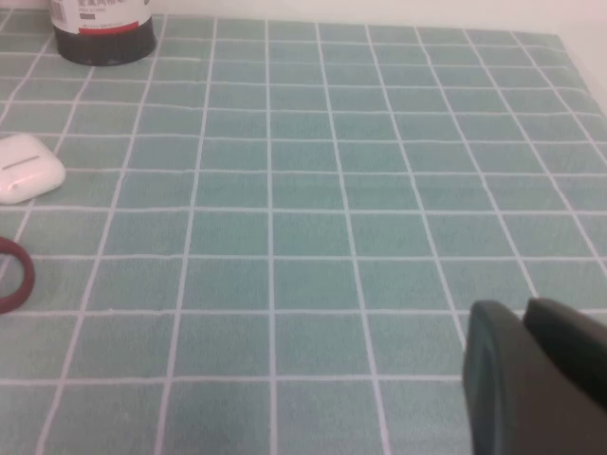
Query: Please determine how far apart the spot at pixel <17, 152> and the spot at pixel <226, 33> are.
[A] 0.479 metres [B] 0.947 metres [C] 0.242 metres
Result: [C] 0.242 metres
Query: Please determine how far apart the spot at pixel <279, 354> and the spot at pixel <479, 136> are.
[A] 0.387 metres [B] 0.245 metres
Result: [B] 0.245 metres
Query: Please determine how far apart the spot at pixel <277, 256> and the spot at pixel <223, 421> are.
[A] 0.213 metres [B] 0.443 metres [C] 0.102 metres [D] 0.049 metres
Result: [C] 0.102 metres
Query: Which has the larger distance to the camera, the spot at pixel <277, 256> or the spot at pixel <54, 60>?
[A] the spot at pixel <277, 256> [B] the spot at pixel <54, 60>
Result: [B] the spot at pixel <54, 60>
Query: Is the spot at pixel <479, 136> at a shallower depth than the spot at pixel <17, 152>?
[A] Yes [B] No
Result: [B] No
Query: What is the distance between the camera and the spot at pixel <226, 33>?
[A] 0.517 metres [B] 0.822 metres
Result: [A] 0.517 metres
Query: what depth is the spot at pixel <223, 421> at
[A] 0.129 metres [B] 0.067 metres [C] 0.246 metres [D] 0.472 metres
Result: [C] 0.246 metres
Query: Estimate depth: the spot at pixel <279, 354>.
[A] 1.725 metres [B] 0.273 metres [C] 0.505 metres [D] 0.933 metres
Result: [B] 0.273 metres
